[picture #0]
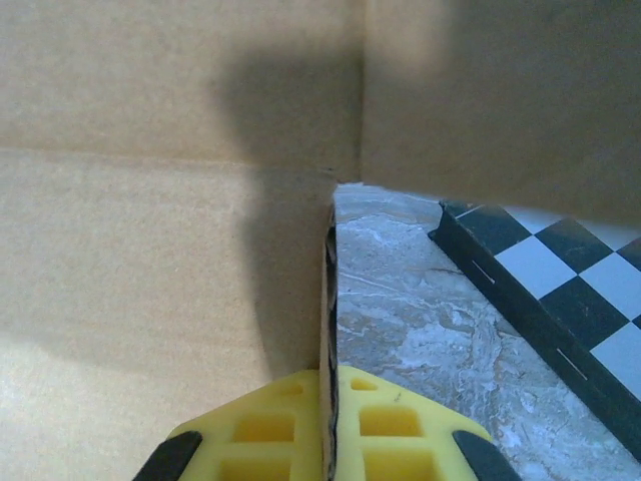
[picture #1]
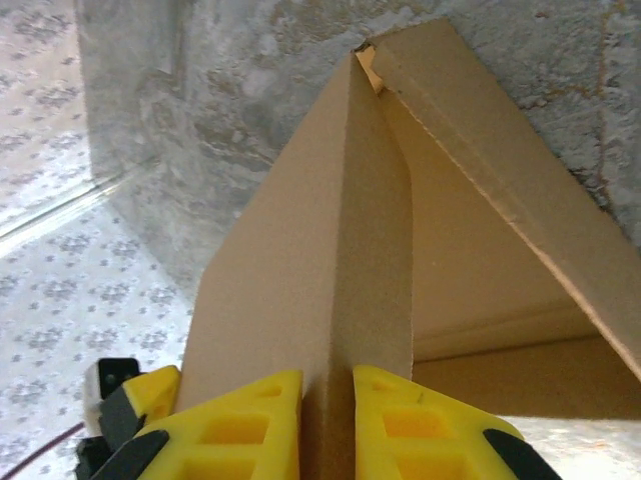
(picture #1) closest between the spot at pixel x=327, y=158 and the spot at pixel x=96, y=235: the spot at pixel x=327, y=158
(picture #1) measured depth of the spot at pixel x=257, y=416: 7.0 centimetres
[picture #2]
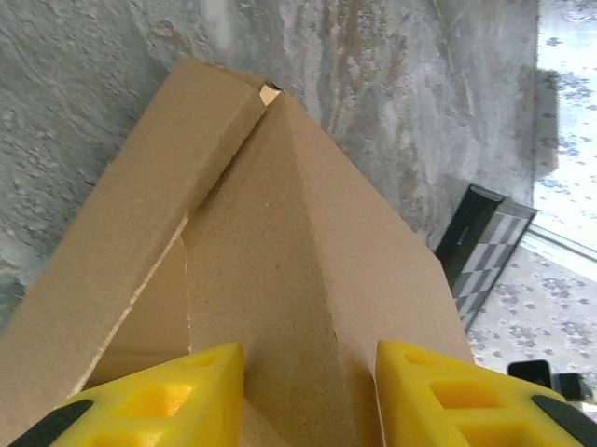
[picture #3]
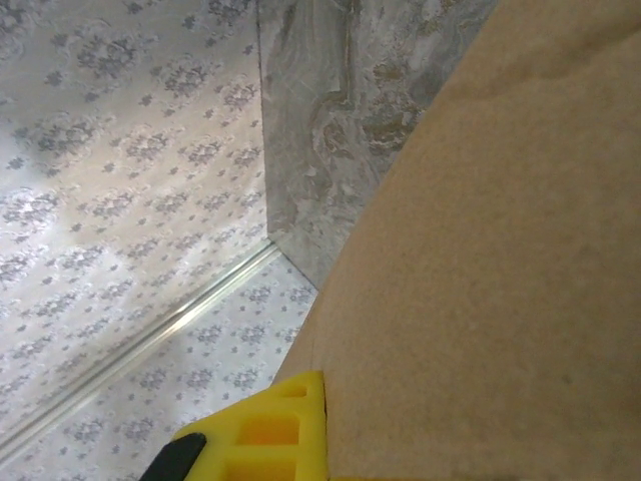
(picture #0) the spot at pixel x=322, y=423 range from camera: 6.7 centimetres
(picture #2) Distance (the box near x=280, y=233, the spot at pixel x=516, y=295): 78.4 centimetres
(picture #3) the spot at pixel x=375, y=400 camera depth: 6.6 centimetres
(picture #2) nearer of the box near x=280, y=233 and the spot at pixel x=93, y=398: the spot at pixel x=93, y=398
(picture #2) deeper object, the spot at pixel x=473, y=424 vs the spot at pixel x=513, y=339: the spot at pixel x=513, y=339
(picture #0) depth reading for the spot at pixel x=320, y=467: 5.5 centimetres
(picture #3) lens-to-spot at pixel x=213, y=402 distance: 72.9 centimetres
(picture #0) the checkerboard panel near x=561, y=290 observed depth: 25.6 centimetres
